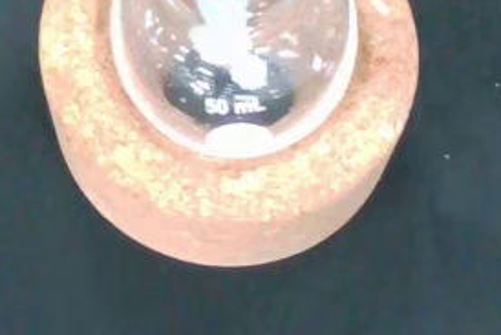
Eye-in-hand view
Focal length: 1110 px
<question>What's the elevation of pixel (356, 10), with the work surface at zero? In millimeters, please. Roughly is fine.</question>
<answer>about 34 mm</answer>
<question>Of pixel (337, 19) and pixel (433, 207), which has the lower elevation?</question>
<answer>pixel (433, 207)</answer>
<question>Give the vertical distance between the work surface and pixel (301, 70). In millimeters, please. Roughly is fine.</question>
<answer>about 39 mm</answer>
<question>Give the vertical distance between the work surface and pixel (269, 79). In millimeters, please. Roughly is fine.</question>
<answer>about 39 mm</answer>
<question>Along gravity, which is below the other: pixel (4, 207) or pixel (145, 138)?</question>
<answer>pixel (4, 207)</answer>
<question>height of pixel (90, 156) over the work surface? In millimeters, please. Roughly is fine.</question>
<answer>about 27 mm</answer>
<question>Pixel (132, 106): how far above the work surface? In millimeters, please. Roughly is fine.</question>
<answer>about 30 mm</answer>
